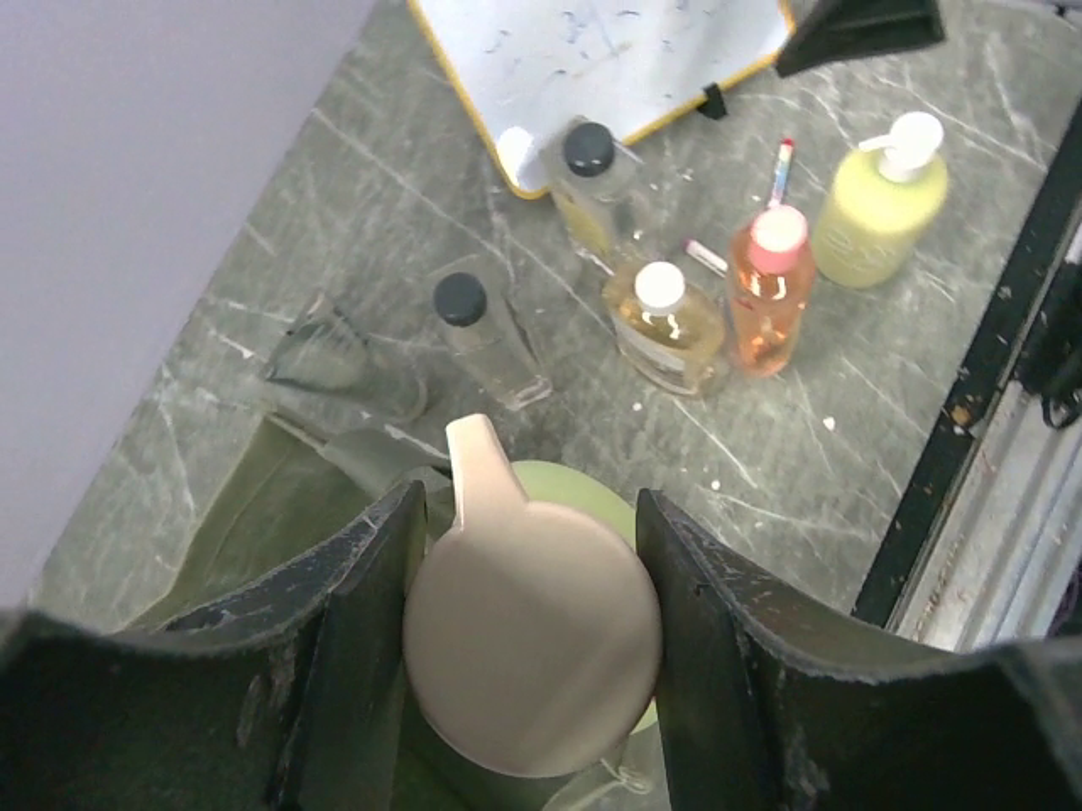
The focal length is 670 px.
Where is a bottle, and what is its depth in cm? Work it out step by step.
Pixel: (888, 193)
Endpoints: (839, 169), (926, 228)
Apparent size = sqrt((926 - 839)**2 + (228 - 169)**2) = 105 px
Actual size ~ 7.3 cm
Depth = focal length * actual size / apparent size = 670 * 7.3 / 105 = 46.6 cm
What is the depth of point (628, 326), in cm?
45.9
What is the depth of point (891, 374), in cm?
54.7
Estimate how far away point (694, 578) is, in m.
0.100
